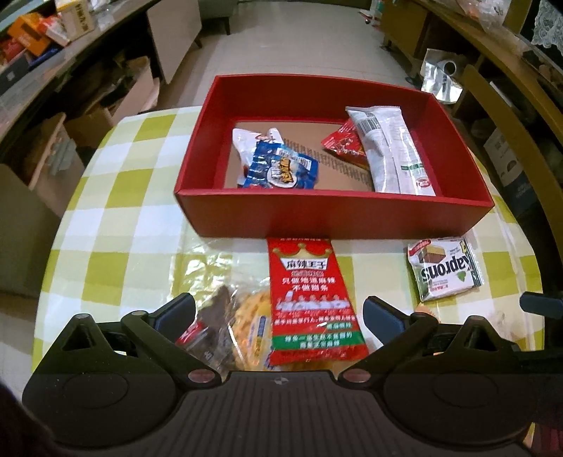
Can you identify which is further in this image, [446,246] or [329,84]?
[329,84]

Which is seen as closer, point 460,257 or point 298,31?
point 460,257

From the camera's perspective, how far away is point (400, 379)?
55mm

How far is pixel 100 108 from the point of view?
1.557 feet

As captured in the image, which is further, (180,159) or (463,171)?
(180,159)

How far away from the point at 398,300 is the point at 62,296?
13.90 inches

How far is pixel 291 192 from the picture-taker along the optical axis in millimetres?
186

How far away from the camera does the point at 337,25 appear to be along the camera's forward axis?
1.189 meters

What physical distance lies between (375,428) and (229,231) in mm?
210

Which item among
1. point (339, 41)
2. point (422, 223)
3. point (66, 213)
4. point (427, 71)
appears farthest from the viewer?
point (339, 41)

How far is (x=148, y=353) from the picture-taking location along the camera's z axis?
69mm

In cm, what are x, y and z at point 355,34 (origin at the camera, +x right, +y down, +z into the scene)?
(42.3, -116.3, 112.3)

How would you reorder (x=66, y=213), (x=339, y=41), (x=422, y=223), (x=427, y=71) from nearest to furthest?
(x=422, y=223), (x=66, y=213), (x=427, y=71), (x=339, y=41)

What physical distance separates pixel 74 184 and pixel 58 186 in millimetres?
63

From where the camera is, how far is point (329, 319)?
16.6 centimetres

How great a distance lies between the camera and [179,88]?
0.811 m

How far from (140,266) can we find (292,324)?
0.539ft

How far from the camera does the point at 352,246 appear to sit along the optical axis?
0.804 feet

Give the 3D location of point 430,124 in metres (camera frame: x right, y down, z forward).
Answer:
(0.197, -0.150, 0.284)

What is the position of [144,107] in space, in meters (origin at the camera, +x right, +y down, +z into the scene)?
(-0.355, -0.342, 0.555)

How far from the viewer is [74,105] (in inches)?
15.97

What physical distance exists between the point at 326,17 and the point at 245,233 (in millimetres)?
1815

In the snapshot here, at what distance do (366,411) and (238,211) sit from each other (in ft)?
0.581
